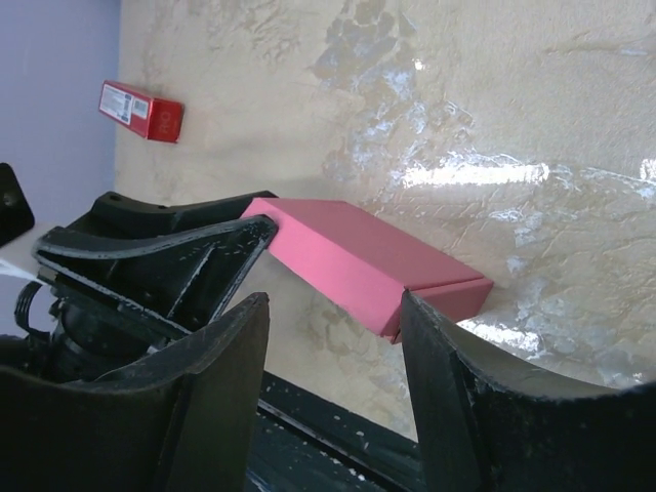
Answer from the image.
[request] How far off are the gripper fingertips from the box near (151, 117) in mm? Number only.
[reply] 424
